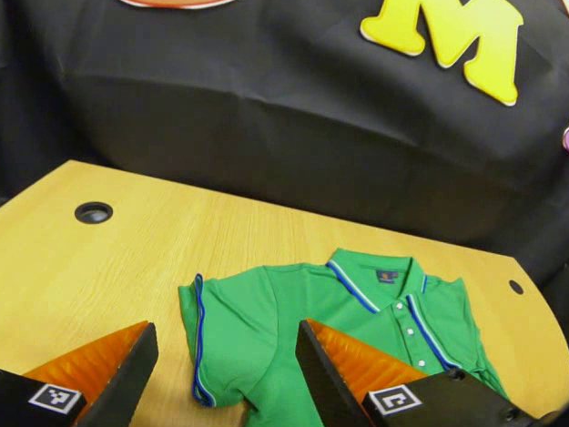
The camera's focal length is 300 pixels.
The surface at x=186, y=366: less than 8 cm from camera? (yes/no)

no

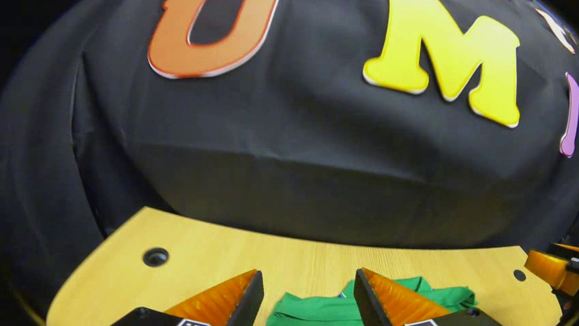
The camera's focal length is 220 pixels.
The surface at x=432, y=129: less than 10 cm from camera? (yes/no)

no

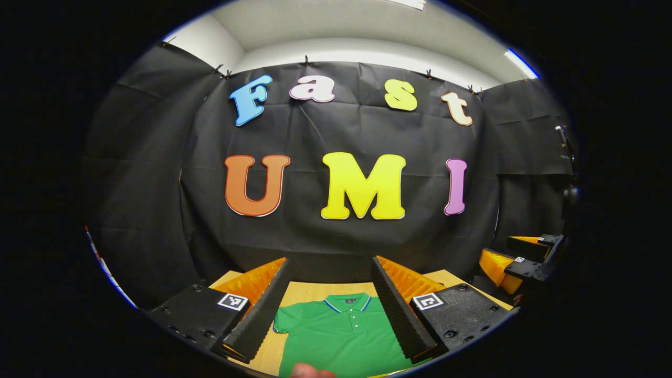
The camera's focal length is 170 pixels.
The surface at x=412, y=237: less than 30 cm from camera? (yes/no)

no

